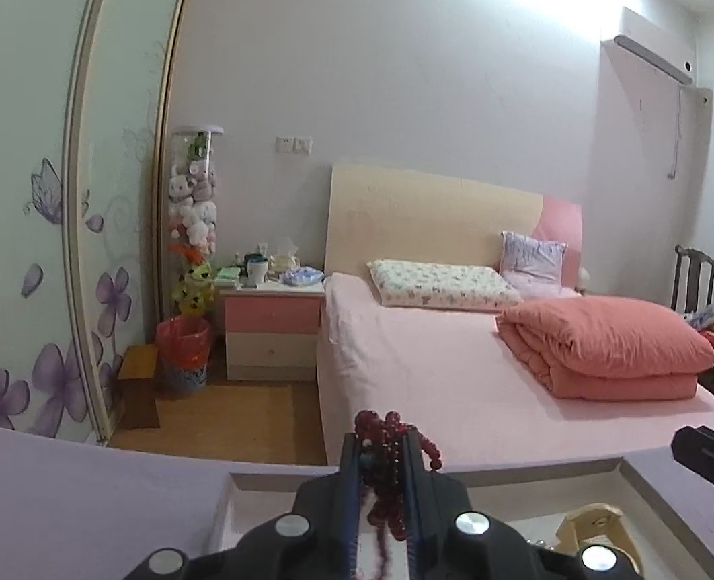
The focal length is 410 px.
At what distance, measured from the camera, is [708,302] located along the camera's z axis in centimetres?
197.5

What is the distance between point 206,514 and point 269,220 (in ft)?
6.25

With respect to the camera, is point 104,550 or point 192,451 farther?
point 192,451

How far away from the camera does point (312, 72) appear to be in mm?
1886

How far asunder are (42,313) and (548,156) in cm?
248.4

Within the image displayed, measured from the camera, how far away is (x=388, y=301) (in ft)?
5.58

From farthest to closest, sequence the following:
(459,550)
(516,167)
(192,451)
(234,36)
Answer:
1. (516,167)
2. (234,36)
3. (192,451)
4. (459,550)

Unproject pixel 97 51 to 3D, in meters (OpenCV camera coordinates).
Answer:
(-0.885, -0.849, 1.030)

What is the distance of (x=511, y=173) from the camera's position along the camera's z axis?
2140 millimetres

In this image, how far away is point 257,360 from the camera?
185.1cm

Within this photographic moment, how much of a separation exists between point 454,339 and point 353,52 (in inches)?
59.97

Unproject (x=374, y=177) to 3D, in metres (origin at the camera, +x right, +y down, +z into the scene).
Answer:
(0.080, -0.561, 2.009)

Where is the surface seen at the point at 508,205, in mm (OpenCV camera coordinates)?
(812, -474, 2115)

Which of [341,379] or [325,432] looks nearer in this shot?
[341,379]

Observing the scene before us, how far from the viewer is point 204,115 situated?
6.114 feet

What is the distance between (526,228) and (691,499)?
6.755 ft

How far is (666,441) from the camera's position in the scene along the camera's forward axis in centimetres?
84.5

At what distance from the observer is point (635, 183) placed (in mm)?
2245

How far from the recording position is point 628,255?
236.1cm

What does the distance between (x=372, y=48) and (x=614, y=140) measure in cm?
158.5

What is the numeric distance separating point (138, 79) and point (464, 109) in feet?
5.27

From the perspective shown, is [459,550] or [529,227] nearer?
[459,550]

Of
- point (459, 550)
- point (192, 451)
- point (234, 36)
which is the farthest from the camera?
point (234, 36)
